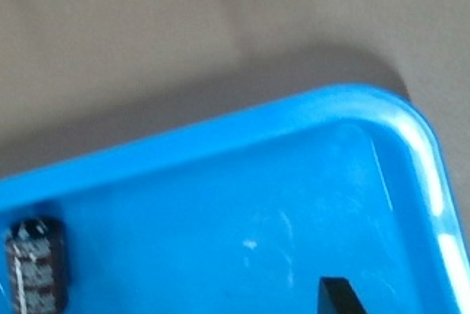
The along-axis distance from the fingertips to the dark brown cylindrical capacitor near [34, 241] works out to 113 mm.
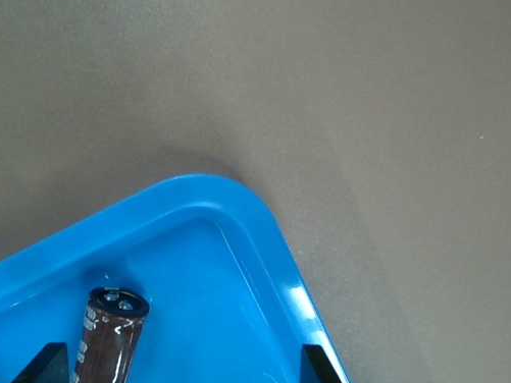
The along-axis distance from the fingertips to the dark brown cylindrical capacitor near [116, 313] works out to 10 mm.
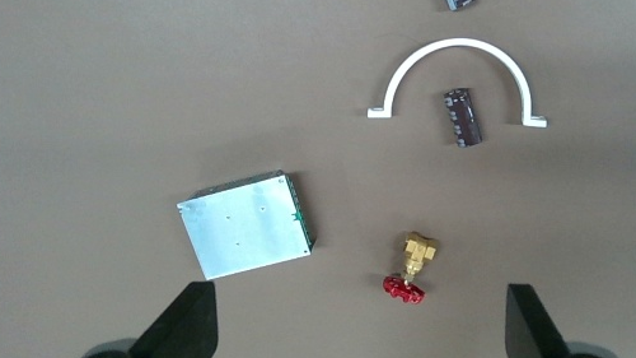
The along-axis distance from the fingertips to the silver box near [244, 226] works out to 388 mm.
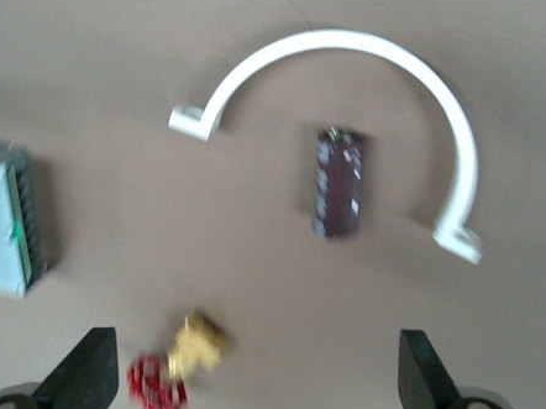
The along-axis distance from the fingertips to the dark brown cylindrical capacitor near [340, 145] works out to 114 mm.
